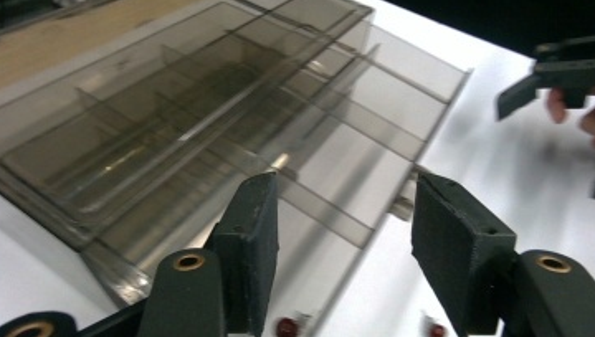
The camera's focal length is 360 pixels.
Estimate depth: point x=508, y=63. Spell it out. forty-three centimetres
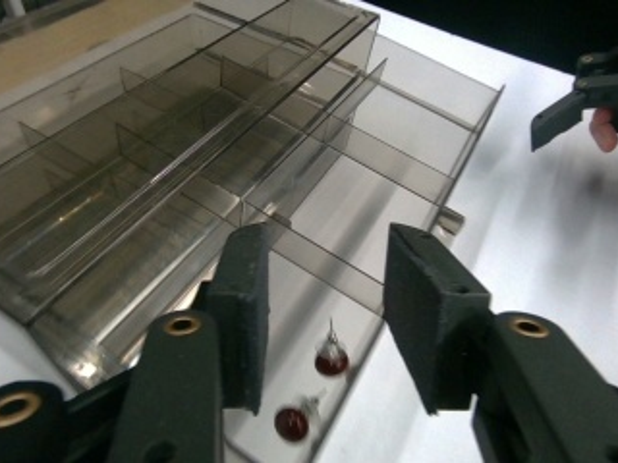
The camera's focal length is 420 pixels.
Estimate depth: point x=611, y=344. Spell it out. twenty-five centimetres
